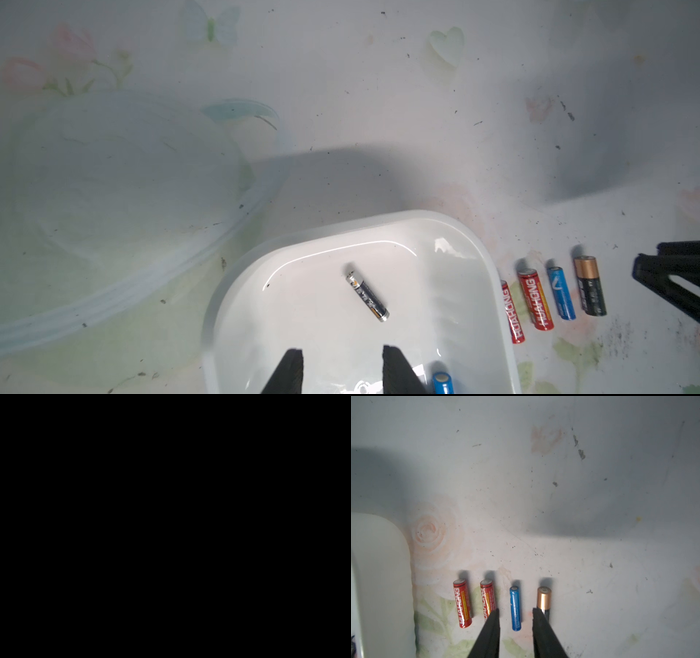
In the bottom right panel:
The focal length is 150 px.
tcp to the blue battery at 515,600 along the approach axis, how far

approximately 4 cm

